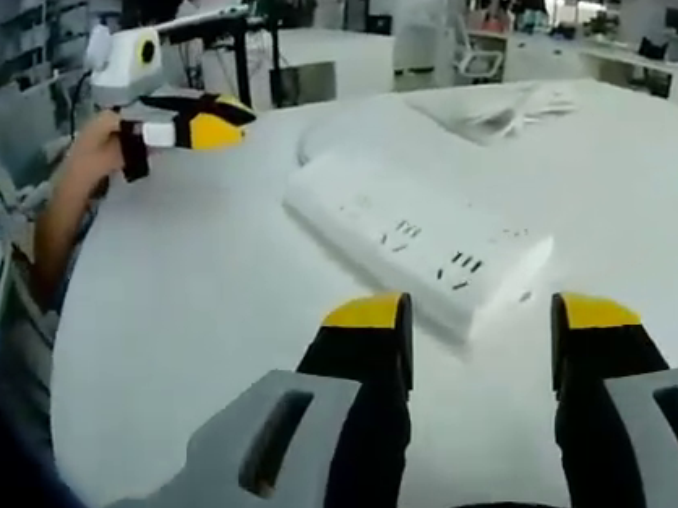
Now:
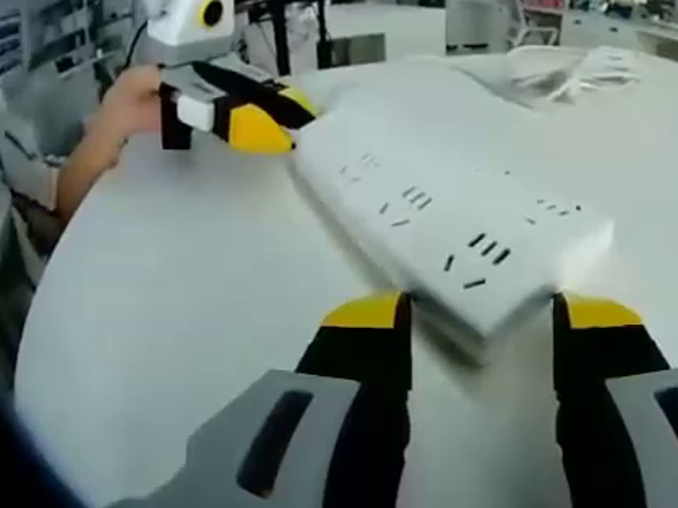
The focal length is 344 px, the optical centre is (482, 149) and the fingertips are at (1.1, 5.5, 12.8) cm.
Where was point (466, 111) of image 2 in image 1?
[427, 150]
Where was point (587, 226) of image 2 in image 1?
[532, 244]
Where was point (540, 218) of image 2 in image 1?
[500, 238]
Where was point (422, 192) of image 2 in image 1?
[412, 225]
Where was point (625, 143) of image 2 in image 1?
[566, 173]
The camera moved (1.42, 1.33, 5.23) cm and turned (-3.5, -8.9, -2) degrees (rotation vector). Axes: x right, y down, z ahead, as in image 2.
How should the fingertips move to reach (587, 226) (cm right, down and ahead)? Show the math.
Match in image 1: (532, 244)
Lens distortion: small
With the camera's turn undone = (532, 244) rotated by (3.5, 8.9, 2) degrees = (584, 227)
Disparity in x = 584 - 587 = -3 px, too small to triangulate
Depth ≈ 13.3 cm
Right of the camera ≈ 4.3 cm
Down from the camera ≈ 3.1 cm
From the fingertips = (right, down, depth) - fingertips = (4.3, 3.1, 13.3) - (1.1, 5.5, 12.8) = (3.2, -2.4, 0.5) cm
Between the fingers? no
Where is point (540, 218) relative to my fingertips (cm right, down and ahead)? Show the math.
Match in image 1: (500, 238)
Lens distortion: too large to triangulate
Depth ≈ 13.5 cm
Right of the camera = (x - centre x) · depth / focal length = (540 - 482) · 13.5 / 344 = 2.3 cm
Down from the camera = (y - centre y) · depth / focal length = (218 - 149) · 13.5 / 344 = 2.7 cm
From the fingertips = (right, down, depth) - fingertips = (2.3, 2.7, 13.5) - (1.1, 5.5, 12.8) = (1.2, -2.8, 0.7) cm
Between the fingers? no
